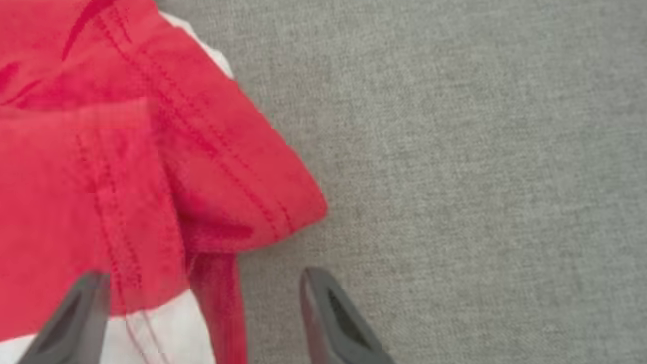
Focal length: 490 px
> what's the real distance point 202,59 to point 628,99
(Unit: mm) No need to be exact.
135
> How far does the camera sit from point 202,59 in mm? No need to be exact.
157
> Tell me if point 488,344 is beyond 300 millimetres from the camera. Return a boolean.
false
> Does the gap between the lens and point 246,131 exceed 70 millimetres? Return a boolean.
true
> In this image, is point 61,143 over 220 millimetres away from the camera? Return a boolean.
false
